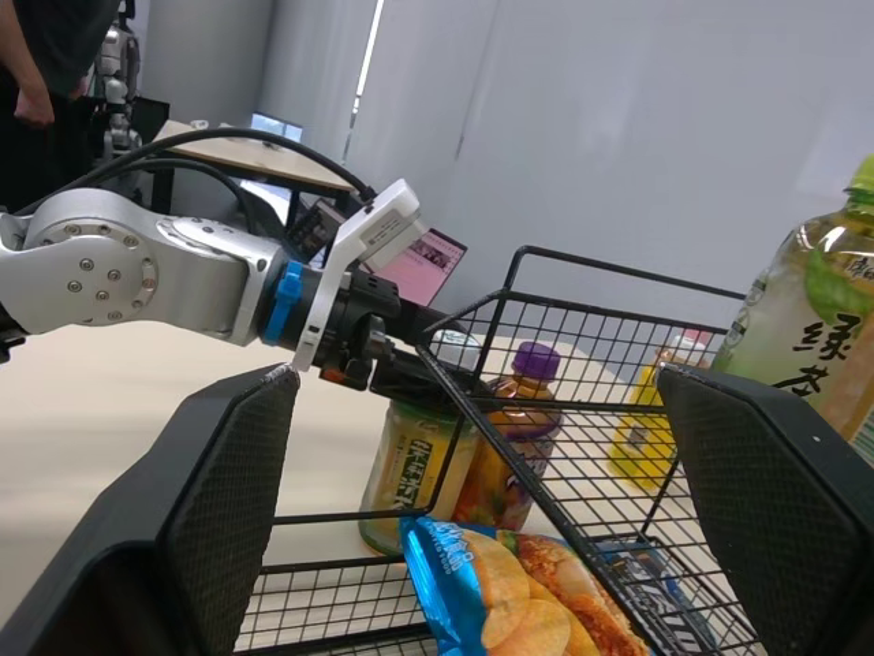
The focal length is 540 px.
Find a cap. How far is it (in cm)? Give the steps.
Location: (536, 361)
Edges: (516, 354), (558, 368)
Span in the image = sqrt((558 - 516)**2 + (368 - 354)**2) = 44 px
Physical span ~ 3.1 cm
Depth = focal length * physical span / span in the image = 540 * 3.1 / 44 = 38.0 cm
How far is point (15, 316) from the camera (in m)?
0.24
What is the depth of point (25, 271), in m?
0.23
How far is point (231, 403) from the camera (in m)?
0.07
